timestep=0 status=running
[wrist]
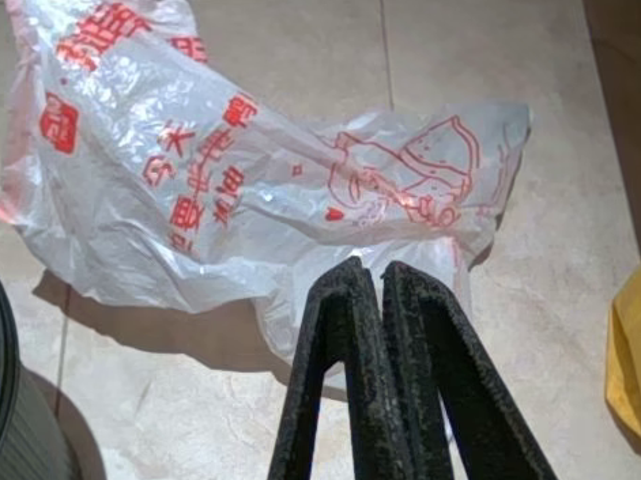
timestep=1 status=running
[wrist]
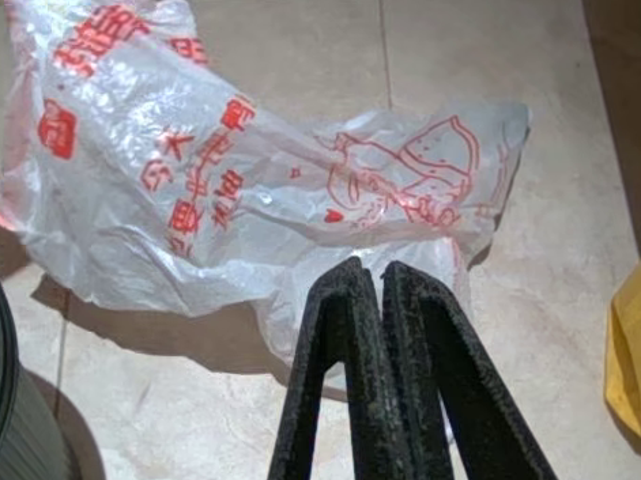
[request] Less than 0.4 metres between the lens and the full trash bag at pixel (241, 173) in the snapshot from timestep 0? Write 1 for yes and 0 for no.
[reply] 0
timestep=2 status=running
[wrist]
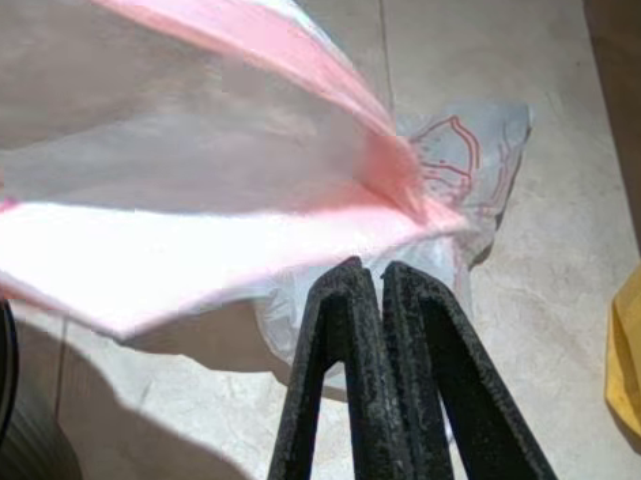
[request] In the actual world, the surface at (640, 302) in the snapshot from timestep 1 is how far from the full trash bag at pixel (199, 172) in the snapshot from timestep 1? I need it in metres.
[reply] 0.354 metres
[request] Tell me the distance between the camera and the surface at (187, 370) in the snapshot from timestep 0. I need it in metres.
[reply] 0.735 metres
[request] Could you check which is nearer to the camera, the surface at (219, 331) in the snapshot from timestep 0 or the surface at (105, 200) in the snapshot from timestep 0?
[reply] the surface at (105, 200) in the snapshot from timestep 0
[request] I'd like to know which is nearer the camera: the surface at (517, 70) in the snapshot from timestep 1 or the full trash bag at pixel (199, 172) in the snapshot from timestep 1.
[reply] the full trash bag at pixel (199, 172) in the snapshot from timestep 1
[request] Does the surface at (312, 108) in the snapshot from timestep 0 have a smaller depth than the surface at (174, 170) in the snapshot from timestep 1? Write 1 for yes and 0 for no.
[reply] 0
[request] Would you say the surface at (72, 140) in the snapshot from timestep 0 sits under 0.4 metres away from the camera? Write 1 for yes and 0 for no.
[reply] 0
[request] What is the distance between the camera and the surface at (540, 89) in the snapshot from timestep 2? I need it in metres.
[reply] 0.874 metres
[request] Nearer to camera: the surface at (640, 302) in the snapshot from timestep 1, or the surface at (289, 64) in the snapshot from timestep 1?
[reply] the surface at (640, 302) in the snapshot from timestep 1
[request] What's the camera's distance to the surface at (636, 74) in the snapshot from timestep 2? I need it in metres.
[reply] 0.884 metres
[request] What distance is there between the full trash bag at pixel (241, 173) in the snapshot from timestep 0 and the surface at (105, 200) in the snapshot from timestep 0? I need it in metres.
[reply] 0.098 metres
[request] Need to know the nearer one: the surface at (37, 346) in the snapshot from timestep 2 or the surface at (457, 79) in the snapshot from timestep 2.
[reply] the surface at (37, 346) in the snapshot from timestep 2
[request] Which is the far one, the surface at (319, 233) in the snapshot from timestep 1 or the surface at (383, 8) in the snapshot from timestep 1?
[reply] the surface at (383, 8) in the snapshot from timestep 1
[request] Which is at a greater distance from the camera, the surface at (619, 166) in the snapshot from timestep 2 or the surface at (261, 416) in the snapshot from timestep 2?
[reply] the surface at (619, 166) in the snapshot from timestep 2
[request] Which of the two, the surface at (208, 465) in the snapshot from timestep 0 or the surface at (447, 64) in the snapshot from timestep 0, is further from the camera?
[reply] the surface at (447, 64) in the snapshot from timestep 0
